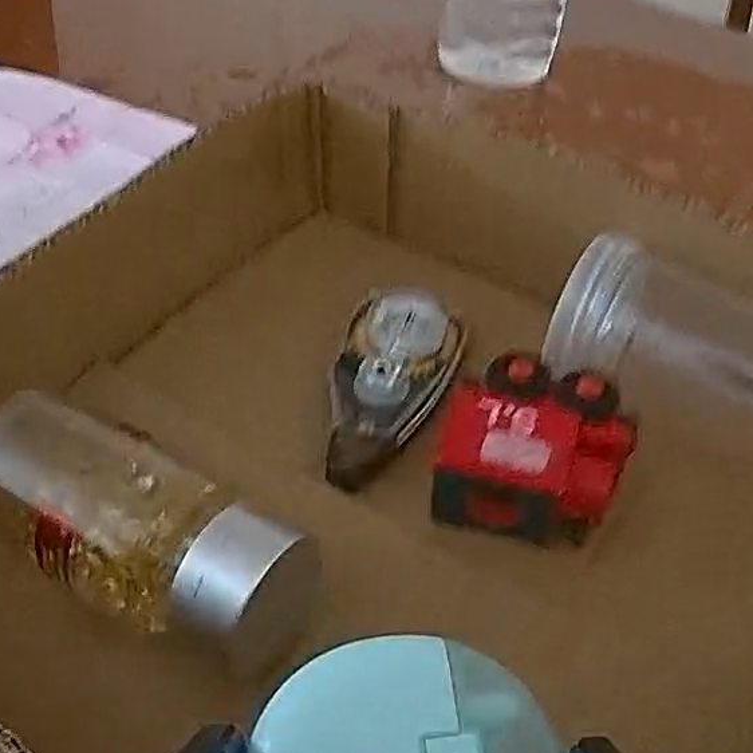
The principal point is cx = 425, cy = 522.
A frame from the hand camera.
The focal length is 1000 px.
(1) What are the camera-frame x, y, z coordinates of the red toy vehicle, in mm? The axes are x right, y down, z forward.
Solution: (34, -19, 265)
